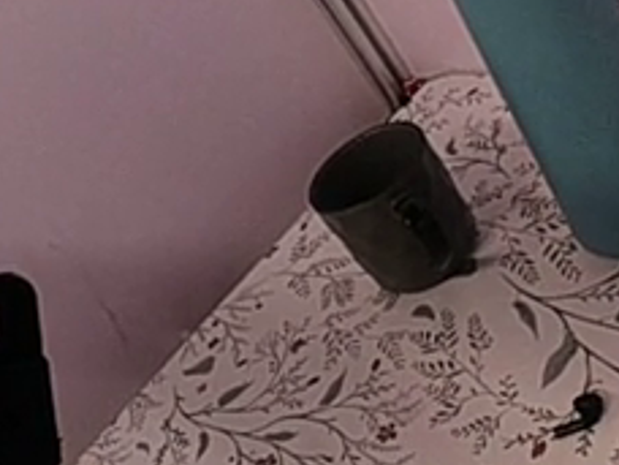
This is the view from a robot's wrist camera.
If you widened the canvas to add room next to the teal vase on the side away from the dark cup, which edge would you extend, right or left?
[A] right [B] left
A
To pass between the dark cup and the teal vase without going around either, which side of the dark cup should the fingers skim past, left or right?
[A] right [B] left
A
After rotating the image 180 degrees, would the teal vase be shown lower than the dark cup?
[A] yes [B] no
A
